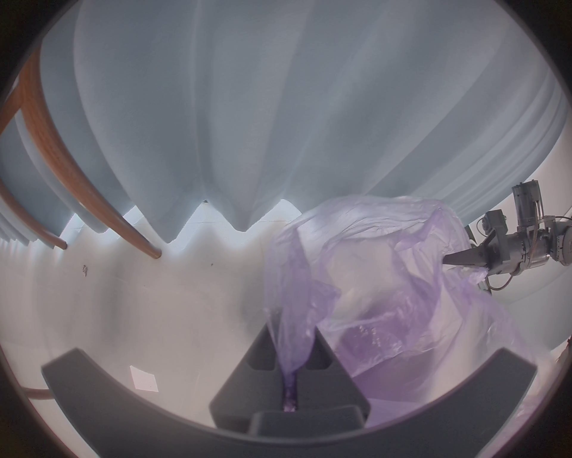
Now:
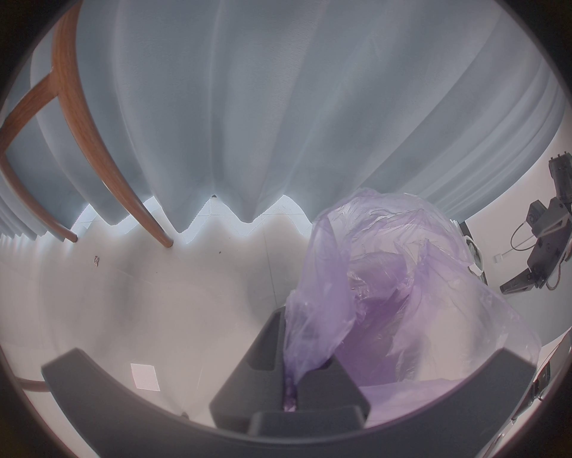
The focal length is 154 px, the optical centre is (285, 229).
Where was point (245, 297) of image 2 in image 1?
[239, 313]
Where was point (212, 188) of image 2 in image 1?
[203, 193]
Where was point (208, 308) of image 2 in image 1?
[199, 324]
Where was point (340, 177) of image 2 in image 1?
[346, 182]
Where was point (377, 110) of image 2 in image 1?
[391, 104]
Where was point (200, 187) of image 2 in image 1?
[189, 192]
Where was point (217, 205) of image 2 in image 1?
[209, 211]
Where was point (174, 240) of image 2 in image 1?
[162, 250]
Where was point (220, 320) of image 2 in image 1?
[212, 338]
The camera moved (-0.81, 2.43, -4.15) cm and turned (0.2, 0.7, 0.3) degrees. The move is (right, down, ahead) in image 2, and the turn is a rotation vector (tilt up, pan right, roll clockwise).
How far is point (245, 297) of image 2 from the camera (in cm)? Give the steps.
In image 1: (239, 313)
Lens distortion: too large to triangulate
Depth ≈ 34.6 cm
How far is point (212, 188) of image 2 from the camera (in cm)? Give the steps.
In image 1: (203, 193)
Lens distortion: too large to triangulate
Depth ≈ 37.9 cm
